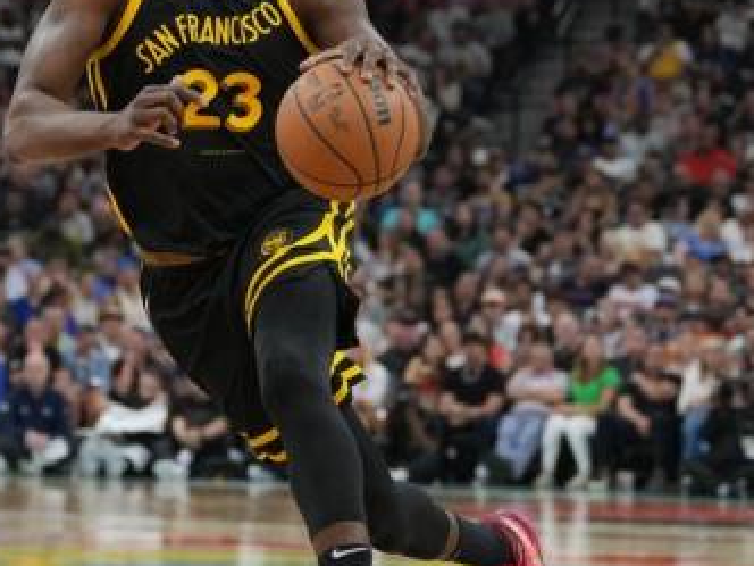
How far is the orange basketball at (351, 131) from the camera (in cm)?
574.2
